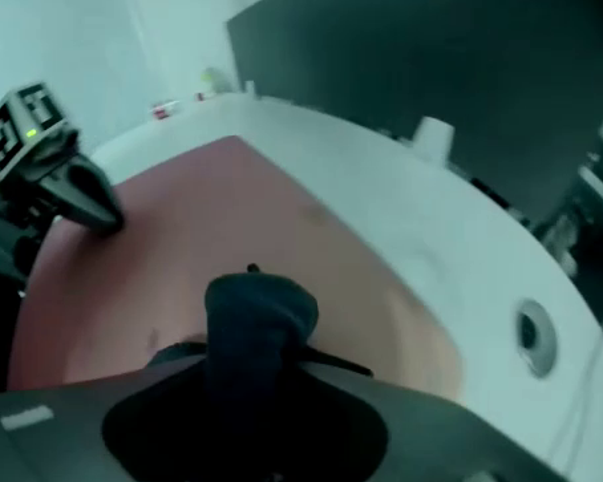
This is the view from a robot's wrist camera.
Q: Not the pixel distance, the real one: how far is the dark cloth at [258, 320] from the spot at pixel [94, 274]? Round it.
A: About 8 inches.
Q: Tell me how far into the scene the spot at pixel [322, 163] sits, measured from the camera. Round it.
A: About 10 inches.
Q: How far does the camera sit from the dark cloth at [258, 320]? Round it.
A: About 3 inches.
